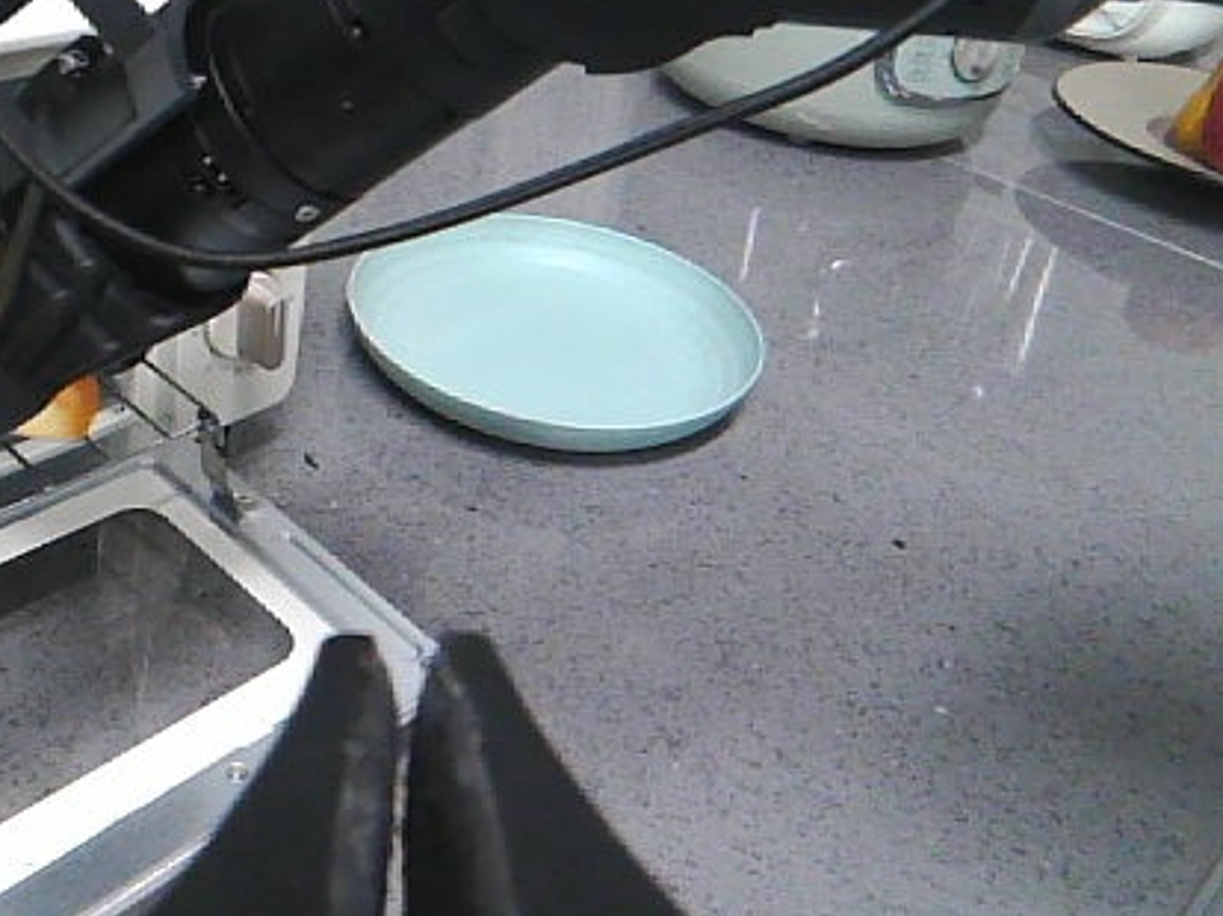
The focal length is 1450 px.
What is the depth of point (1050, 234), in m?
0.87
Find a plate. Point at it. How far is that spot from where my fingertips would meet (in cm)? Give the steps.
Where the fingertips would meet: pixel (407, 739), depth ≈ 11.6 cm
Plate: pixel (545, 332), depth ≈ 70.0 cm
Forward = object depth − fingertip depth = 70.0 − 11.6 = 58.4 cm
Right of the fingertips ≈ 6.4 cm
Down from the fingertips ≈ -3.0 cm
Distance = √(forward² + right² + down²) = √(58.4² + 6.4² + (-3.0)²) = 58.8 cm
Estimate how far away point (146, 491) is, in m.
0.51
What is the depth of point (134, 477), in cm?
51.5
